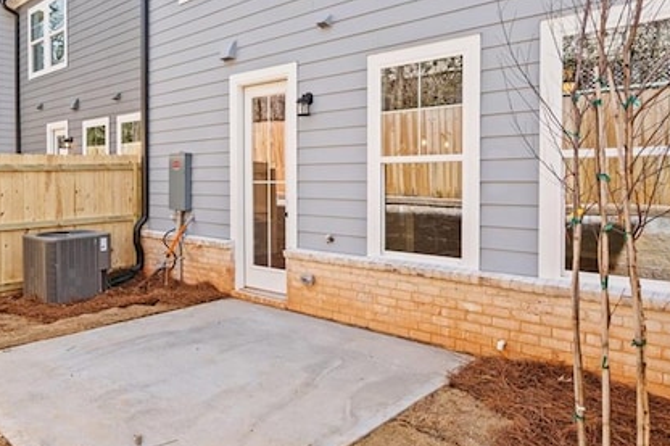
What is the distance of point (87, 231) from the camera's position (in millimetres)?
6333

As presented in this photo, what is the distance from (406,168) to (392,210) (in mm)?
405

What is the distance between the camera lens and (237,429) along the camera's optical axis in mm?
2836

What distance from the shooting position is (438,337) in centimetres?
431

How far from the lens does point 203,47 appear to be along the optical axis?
597 cm

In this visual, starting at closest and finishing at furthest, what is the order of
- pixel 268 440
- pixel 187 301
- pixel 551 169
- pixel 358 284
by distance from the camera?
pixel 268 440 → pixel 551 169 → pixel 358 284 → pixel 187 301

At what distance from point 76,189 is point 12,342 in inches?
109

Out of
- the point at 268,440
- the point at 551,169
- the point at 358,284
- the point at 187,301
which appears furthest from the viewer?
the point at 187,301

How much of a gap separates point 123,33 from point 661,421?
27.7 ft

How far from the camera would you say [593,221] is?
374 centimetres

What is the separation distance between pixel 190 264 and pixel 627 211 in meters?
5.54

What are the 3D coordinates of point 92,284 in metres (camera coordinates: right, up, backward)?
(-2.91, -0.73, -5.76)

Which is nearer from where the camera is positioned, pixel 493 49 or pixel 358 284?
pixel 493 49

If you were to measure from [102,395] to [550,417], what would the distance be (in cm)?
269

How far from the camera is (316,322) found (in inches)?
193

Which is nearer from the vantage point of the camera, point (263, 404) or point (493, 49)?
point (263, 404)

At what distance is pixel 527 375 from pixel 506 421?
26.3 inches

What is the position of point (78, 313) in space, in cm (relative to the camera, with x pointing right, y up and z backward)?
(-274, -96, -512)

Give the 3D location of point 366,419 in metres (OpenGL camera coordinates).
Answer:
(0.16, -1.12, -3.01)

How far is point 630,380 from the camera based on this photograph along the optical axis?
3573mm

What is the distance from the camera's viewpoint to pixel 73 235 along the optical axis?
574 cm

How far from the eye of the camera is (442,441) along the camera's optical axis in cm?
282

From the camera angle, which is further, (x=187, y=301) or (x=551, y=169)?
(x=187, y=301)
